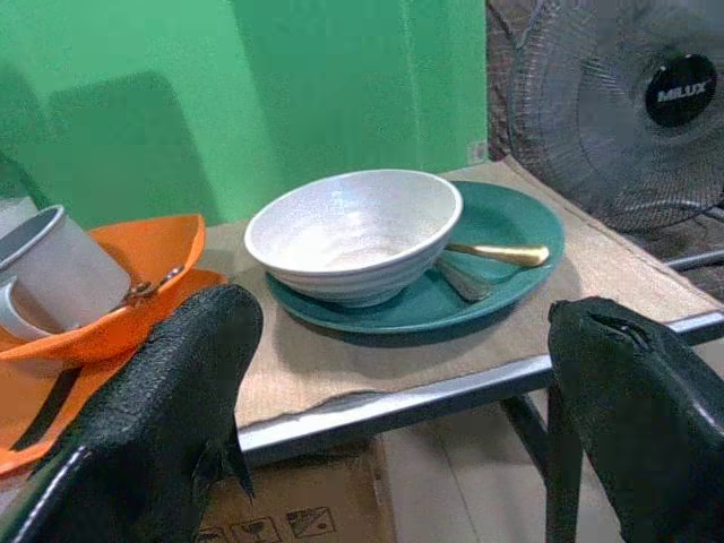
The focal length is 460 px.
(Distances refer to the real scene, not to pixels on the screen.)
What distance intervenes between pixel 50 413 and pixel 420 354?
0.243 meters

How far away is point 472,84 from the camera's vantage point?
0.488m

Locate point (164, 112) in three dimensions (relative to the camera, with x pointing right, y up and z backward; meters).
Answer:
(-0.199, 0.158, -0.457)

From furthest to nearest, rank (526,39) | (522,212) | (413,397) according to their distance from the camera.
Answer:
(526,39)
(522,212)
(413,397)

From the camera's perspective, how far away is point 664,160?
0.661 m

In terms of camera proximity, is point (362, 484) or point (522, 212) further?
point (362, 484)

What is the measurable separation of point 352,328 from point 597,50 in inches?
21.71

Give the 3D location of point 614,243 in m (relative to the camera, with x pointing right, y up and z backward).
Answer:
(0.189, 0.021, -0.346)

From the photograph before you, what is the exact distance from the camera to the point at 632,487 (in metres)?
0.072

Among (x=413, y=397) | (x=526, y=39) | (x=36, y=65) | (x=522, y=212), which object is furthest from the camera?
(x=526, y=39)

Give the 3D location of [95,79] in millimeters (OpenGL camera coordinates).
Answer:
(-255, 182, -436)

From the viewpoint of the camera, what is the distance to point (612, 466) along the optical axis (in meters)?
0.077

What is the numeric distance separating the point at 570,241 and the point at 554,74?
36.4 centimetres

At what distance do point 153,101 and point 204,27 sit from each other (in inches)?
3.41

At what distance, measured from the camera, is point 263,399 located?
0.921 ft

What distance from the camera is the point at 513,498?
0.833 metres

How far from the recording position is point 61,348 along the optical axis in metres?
0.272

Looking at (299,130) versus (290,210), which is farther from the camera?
(299,130)

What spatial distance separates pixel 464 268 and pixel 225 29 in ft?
1.044

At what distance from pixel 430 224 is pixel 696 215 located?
0.688m

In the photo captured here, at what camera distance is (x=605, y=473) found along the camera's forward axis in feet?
0.257

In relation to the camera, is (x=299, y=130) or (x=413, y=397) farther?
(x=299, y=130)

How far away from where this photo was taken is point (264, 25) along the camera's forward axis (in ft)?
1.422
